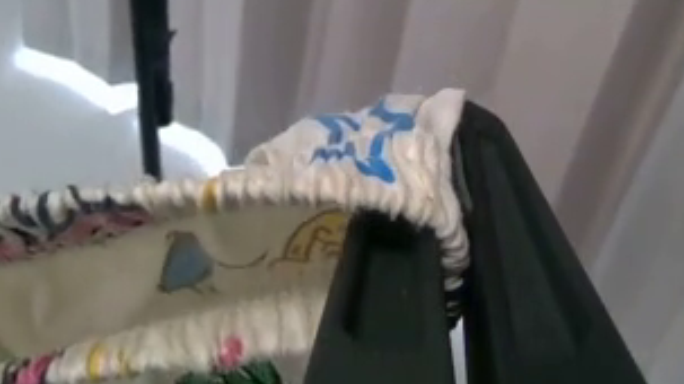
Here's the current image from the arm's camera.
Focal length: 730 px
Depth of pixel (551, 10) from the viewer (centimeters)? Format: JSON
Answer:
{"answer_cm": 98.5}
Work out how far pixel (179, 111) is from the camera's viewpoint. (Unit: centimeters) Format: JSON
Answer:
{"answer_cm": 160.4}
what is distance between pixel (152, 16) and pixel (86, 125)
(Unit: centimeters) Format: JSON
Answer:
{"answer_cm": 78.7}
